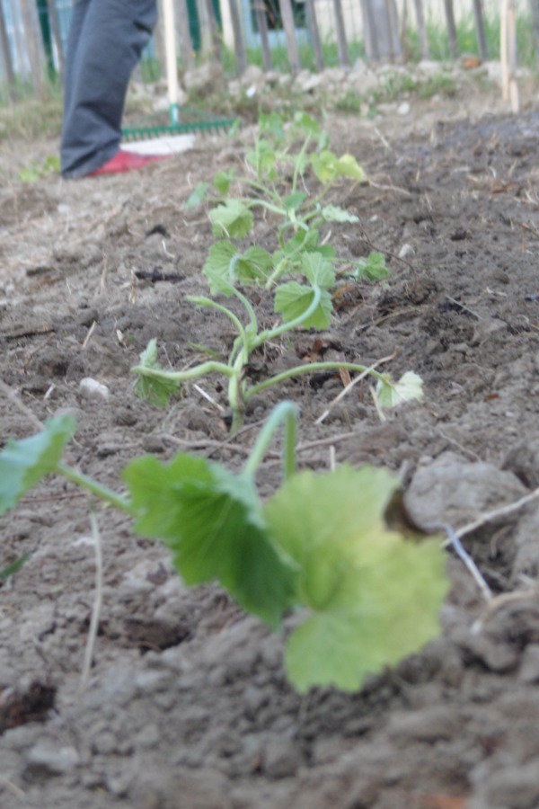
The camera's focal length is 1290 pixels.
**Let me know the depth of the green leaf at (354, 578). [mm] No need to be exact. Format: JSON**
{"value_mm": 590}

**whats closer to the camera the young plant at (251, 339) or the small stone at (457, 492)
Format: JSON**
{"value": "small stone"}

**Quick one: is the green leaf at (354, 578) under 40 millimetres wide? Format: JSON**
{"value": false}

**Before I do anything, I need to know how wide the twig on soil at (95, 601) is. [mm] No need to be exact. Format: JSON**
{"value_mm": 4}

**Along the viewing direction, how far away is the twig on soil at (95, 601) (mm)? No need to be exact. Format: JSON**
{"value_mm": 712}

